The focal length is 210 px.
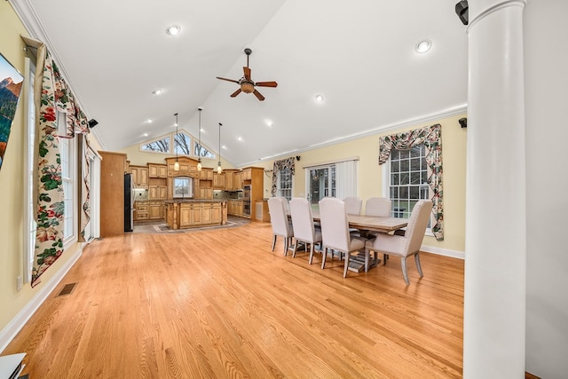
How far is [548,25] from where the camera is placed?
116 cm

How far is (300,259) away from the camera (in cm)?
340

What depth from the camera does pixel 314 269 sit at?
2961mm

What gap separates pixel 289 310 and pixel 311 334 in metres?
0.36

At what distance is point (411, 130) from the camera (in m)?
4.11

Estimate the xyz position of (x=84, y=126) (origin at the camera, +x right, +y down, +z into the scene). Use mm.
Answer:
(-2681, -848, 2803)

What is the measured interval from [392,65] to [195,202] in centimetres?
592

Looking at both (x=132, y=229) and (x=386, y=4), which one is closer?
(x=386, y=4)

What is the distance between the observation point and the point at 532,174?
3.98 ft

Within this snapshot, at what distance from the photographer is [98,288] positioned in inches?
91.8

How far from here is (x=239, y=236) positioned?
205 inches

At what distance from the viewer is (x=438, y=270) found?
296 cm

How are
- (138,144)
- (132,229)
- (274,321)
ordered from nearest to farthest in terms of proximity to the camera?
1. (274,321)
2. (132,229)
3. (138,144)

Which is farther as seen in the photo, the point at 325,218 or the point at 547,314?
the point at 325,218

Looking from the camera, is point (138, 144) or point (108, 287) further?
point (138, 144)

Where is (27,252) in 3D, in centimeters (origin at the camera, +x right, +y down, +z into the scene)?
(-207, 51, 168)

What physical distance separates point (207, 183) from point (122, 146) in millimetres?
3355

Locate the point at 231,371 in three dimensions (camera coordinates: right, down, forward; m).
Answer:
(-0.32, 1.09, 1.25)

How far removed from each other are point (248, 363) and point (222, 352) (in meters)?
0.21

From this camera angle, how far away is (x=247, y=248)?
13.4 ft

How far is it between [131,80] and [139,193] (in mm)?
6075

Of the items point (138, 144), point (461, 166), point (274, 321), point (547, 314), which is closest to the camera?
point (547, 314)

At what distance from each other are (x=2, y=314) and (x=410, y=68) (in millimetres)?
5047
